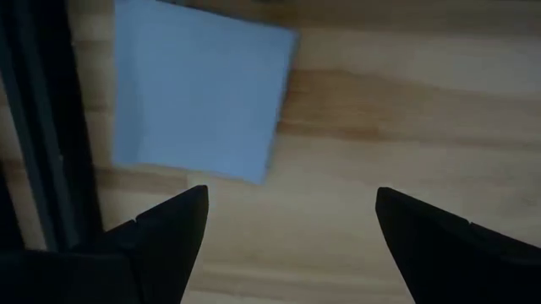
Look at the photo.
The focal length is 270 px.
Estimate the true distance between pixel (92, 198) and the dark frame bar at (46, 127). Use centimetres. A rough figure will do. It's about 4 cm.
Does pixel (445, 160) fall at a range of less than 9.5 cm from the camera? No.
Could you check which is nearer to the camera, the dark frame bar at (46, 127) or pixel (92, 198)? That would be the dark frame bar at (46, 127).
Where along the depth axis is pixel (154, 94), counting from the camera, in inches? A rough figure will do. About 5 in.
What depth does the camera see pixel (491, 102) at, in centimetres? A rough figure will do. 12 cm from the camera.
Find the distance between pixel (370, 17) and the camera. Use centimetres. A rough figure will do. It's about 11 cm away.
